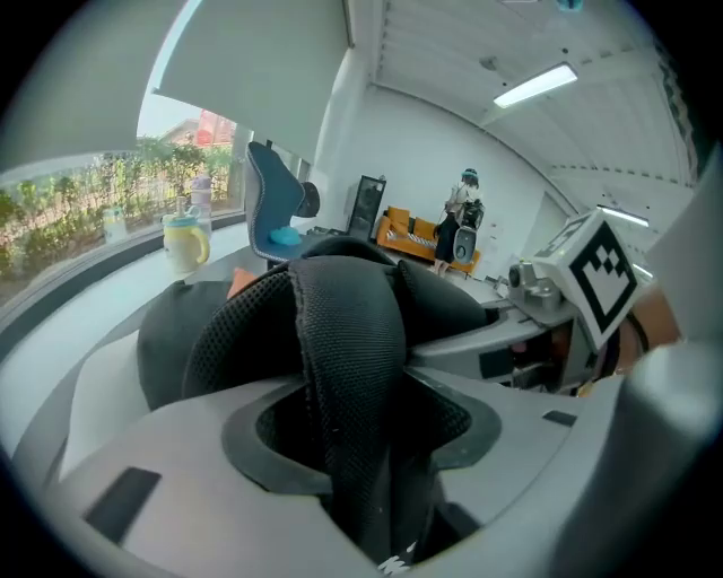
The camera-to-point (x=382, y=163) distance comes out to 2.9 m.
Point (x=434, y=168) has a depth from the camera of 2.9 m.
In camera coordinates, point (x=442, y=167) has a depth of 2.9 m.
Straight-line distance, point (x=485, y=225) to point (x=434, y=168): 1.7 m.
